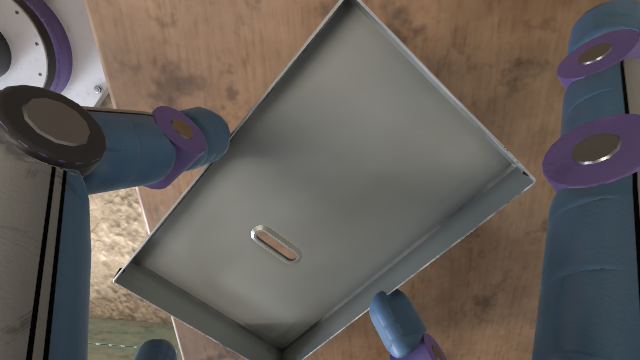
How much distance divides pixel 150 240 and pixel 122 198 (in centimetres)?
120.3

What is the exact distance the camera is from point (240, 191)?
17.6 cm

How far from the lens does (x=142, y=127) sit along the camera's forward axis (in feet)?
0.329

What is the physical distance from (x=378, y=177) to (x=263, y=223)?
0.061 meters

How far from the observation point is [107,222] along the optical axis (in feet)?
4.201

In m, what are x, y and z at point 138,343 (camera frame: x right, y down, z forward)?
(-0.683, 0.615, 1.382)

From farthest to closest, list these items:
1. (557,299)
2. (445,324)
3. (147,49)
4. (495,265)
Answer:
(445,324) → (495,265) → (147,49) → (557,299)

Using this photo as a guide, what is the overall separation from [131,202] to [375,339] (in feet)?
3.764

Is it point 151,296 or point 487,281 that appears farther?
point 487,281

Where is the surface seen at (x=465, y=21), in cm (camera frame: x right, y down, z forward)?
(9.0, -9.8, 22.8)

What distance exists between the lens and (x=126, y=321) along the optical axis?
1.462 metres

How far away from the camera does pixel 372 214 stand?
0.588ft

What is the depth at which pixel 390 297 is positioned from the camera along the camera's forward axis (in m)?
0.178

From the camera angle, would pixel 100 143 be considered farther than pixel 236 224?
No

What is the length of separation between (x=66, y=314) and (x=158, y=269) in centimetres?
15.4

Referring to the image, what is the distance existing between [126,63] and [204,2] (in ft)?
0.208

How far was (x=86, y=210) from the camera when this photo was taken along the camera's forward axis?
7.2 cm

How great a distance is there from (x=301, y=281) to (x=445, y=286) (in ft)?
0.557

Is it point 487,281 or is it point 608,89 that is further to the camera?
point 487,281

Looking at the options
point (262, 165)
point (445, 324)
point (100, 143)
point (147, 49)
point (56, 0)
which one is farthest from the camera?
point (56, 0)

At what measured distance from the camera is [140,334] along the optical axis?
1418 mm

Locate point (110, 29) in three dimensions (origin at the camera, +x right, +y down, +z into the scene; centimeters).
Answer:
(-12.7, -9.1, 22.3)

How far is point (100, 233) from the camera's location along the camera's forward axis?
1.298 metres
